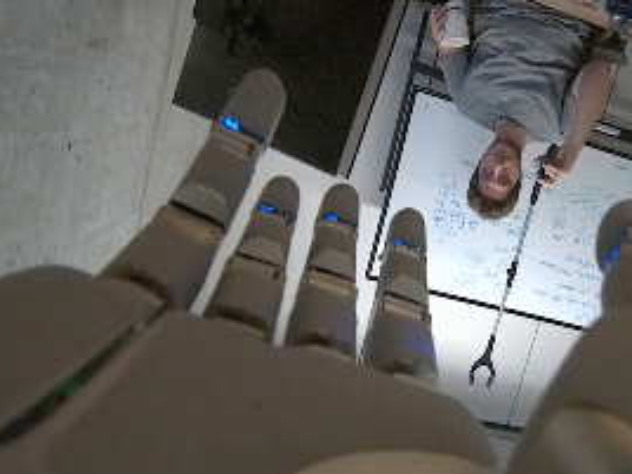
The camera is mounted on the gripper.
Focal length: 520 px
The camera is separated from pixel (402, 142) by 212 centimeters.
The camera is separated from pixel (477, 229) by 218 centimeters.
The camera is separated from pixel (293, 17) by 94 centimeters.
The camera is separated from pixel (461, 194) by 215 centimeters.
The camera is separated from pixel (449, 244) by 220 centimeters.
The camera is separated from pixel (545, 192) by 210 centimeters.
